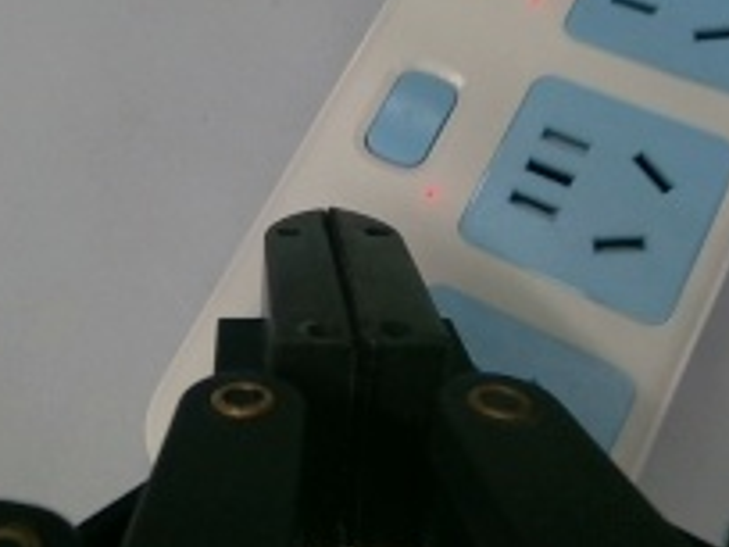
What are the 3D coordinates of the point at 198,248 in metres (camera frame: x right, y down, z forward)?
(-0.036, -0.005, 0.165)

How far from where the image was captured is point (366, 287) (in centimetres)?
8.4

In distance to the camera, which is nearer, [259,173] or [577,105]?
[577,105]

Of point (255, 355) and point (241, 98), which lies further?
point (241, 98)

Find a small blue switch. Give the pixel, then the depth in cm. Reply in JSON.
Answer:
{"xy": [412, 116], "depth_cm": 13.8}

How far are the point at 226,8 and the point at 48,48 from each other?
4.7cm

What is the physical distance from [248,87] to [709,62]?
92 mm

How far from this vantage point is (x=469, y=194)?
0.436 ft

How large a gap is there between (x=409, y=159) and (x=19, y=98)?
105 millimetres

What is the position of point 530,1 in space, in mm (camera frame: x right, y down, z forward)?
(29, -49, 143)

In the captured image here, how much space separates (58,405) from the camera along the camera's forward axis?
0.158m

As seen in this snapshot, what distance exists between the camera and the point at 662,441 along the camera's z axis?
149 millimetres

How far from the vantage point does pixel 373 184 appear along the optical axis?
0.443 feet

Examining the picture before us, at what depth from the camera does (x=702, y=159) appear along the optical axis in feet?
0.433

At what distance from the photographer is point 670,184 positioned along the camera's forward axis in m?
0.131

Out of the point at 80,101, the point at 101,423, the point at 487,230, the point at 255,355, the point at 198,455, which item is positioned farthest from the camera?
the point at 80,101

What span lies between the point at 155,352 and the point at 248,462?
10.1 centimetres

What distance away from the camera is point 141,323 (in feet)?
0.529
